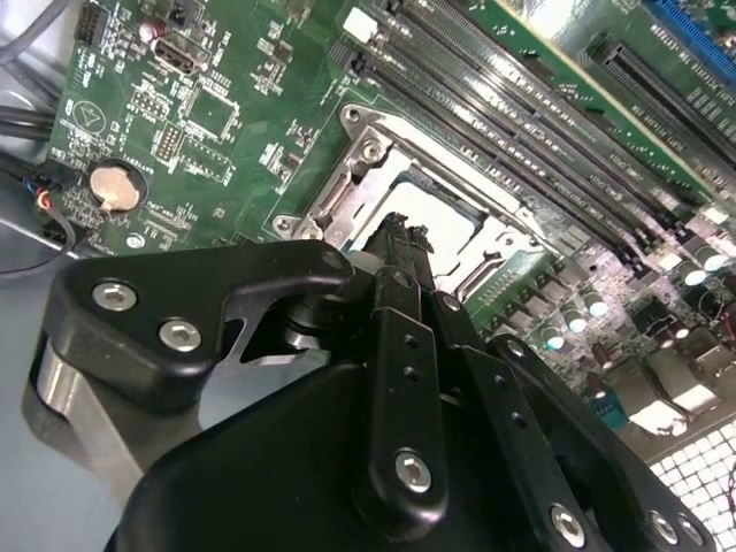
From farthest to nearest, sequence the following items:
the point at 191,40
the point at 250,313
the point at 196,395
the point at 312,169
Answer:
1. the point at 312,169
2. the point at 191,40
3. the point at 250,313
4. the point at 196,395

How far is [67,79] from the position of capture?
6.61 inches

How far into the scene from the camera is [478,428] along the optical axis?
8.3cm

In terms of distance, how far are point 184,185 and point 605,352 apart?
0.211 m

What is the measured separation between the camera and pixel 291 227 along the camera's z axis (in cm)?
19.8

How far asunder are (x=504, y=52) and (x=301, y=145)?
8.0cm

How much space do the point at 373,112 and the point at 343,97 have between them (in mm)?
12

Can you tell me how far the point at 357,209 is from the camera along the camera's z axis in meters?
0.185

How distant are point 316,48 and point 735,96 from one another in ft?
0.491

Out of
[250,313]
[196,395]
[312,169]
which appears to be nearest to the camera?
[196,395]

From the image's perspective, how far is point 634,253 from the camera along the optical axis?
0.620 ft

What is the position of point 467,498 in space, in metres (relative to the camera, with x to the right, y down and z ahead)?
(0.016, 0.035, 0.070)

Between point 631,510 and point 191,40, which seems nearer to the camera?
point 631,510

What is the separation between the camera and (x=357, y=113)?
171 mm

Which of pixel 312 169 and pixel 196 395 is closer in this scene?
pixel 196 395

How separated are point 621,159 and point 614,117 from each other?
0.037 metres

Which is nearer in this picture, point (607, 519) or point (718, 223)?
point (607, 519)

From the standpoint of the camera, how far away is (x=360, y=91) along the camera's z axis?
166 mm

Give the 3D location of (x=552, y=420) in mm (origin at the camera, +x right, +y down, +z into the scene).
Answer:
(41, 32, 100)

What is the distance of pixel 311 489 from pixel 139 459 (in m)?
0.024

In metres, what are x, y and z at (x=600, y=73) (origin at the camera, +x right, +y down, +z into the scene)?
(0.082, -0.070, 0.158)

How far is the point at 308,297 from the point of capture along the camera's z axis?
0.343ft

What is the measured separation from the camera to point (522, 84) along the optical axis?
159 mm
